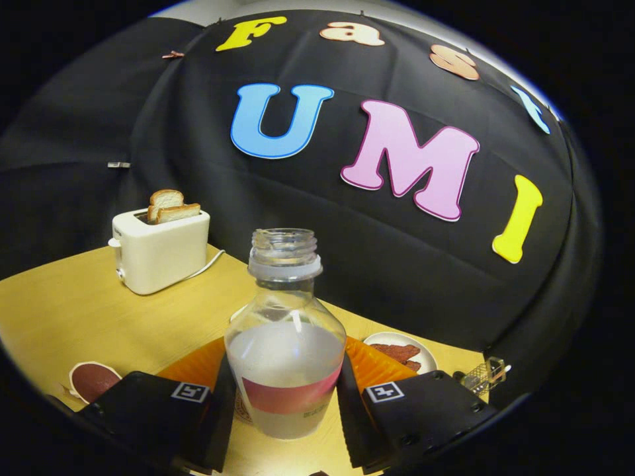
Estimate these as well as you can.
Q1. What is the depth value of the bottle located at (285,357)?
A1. Approximately 80 millimetres.

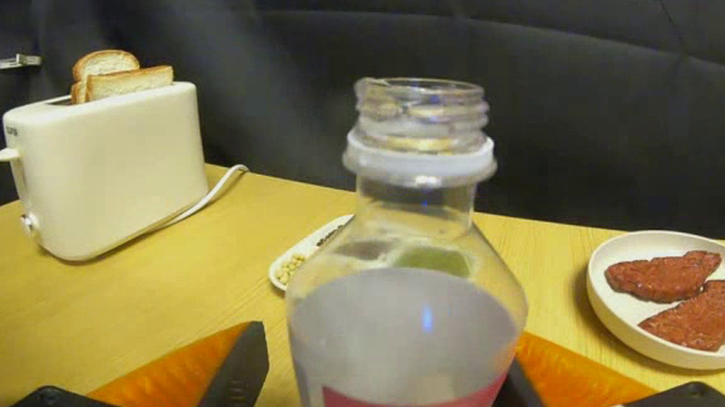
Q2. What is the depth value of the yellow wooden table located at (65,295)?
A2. Approximately 297 millimetres.

